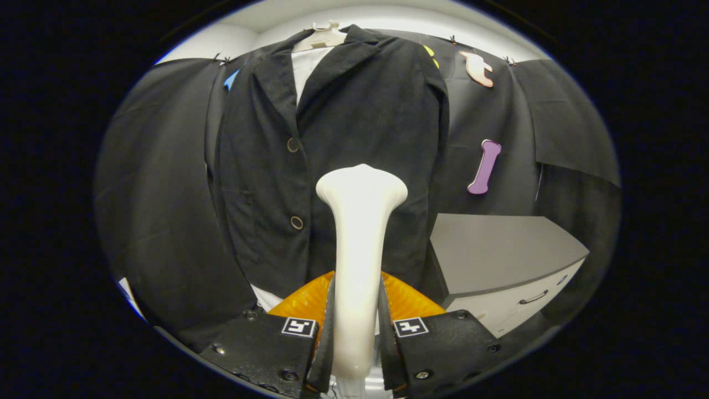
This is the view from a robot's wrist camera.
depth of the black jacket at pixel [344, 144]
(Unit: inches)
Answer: roughly 8.8 inches
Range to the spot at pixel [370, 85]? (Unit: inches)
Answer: roughly 8.0 inches
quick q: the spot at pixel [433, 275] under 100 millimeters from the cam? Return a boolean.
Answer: false
